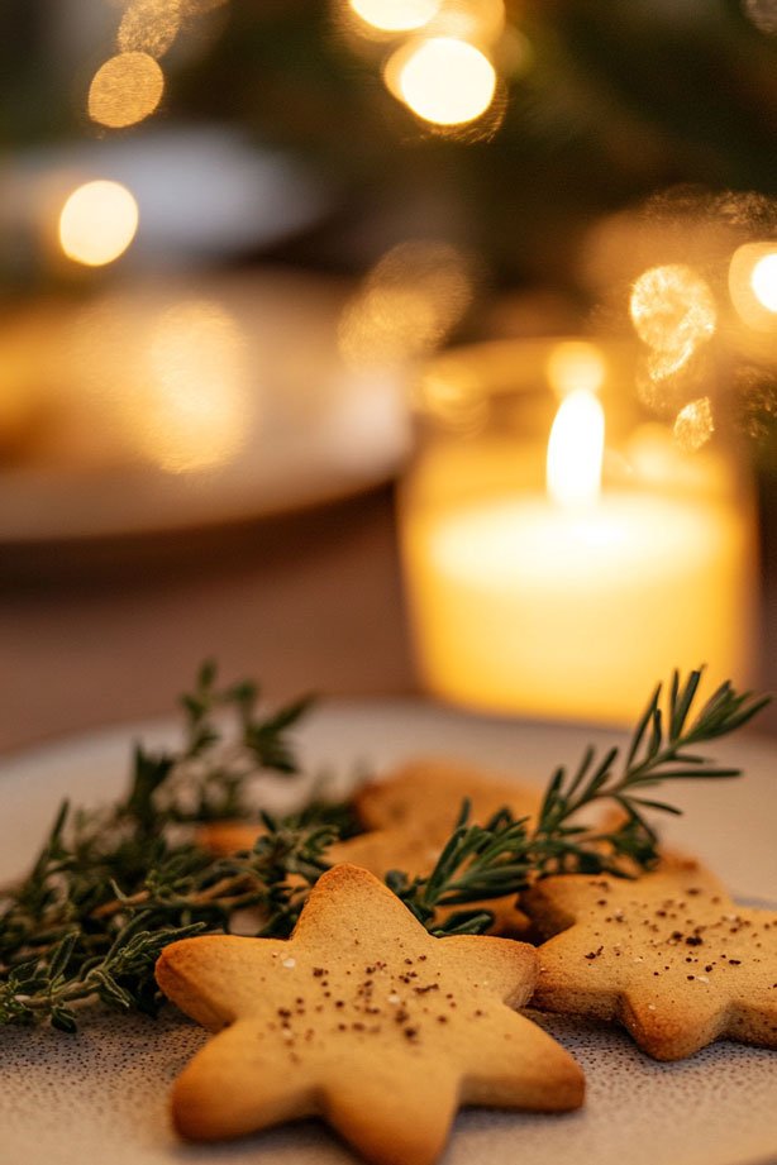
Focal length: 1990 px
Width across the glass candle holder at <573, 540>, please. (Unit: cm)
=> 7.9 centimeters.
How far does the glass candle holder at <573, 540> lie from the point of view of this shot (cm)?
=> 42.7 centimeters.
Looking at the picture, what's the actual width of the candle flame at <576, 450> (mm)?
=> 11 millimeters.
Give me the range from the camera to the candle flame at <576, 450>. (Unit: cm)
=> 41.8 centimeters.
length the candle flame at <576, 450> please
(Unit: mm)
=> 25 millimeters.
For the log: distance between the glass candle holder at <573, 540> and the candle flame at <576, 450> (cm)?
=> 2.1 centimeters.
